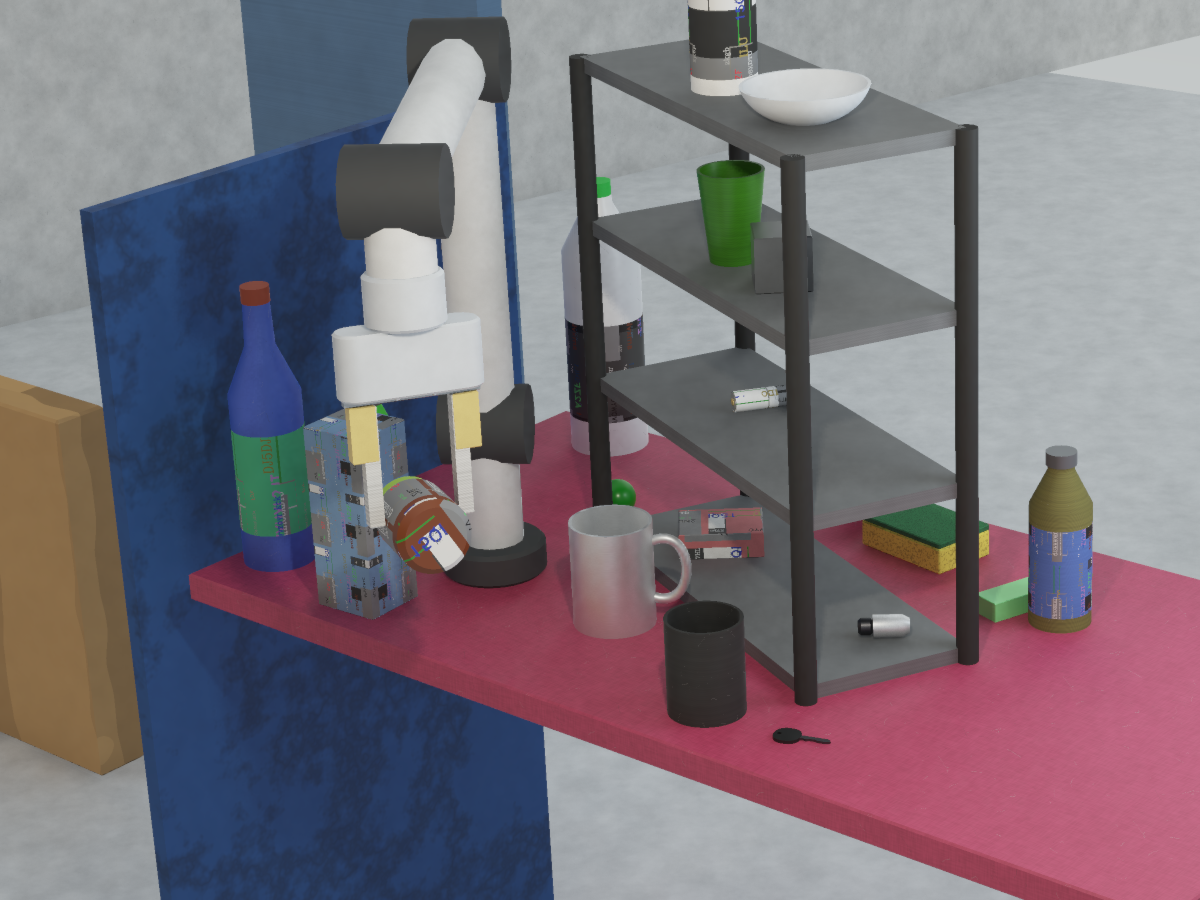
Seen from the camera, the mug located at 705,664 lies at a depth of 2.6 m.
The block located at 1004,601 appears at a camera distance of 2.8 m.
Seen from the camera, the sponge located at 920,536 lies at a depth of 2.9 m.
